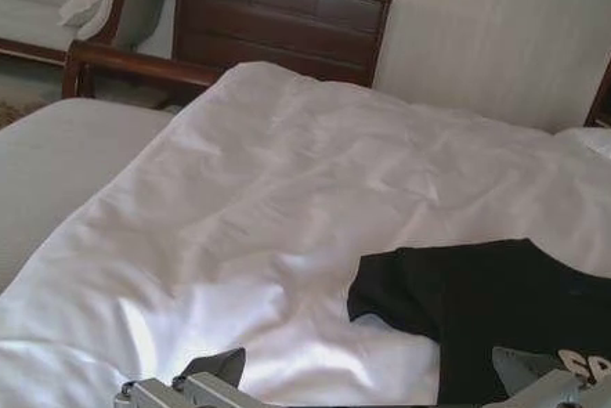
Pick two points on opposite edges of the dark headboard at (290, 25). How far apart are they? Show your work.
Physical size ~ 113.3 cm
Endpoints: (177, 0), (380, 45)
Apparent size = sqrt((380 - 177)**2 + (45 - 0)**2) = 208 px
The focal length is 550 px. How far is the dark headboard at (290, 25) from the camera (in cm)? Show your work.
Distance from the camera = focal length * physical size / apparent size = 550 * 113.3 / 208 = 299.6 cm
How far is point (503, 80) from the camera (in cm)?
363.4
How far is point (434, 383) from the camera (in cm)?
48.9
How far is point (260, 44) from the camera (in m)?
3.047
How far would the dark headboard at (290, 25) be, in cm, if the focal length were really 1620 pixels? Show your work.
Distance from the camera = focal length * physical size / apparent size = 1620 * 113.3 / 208 = 882.4 cm
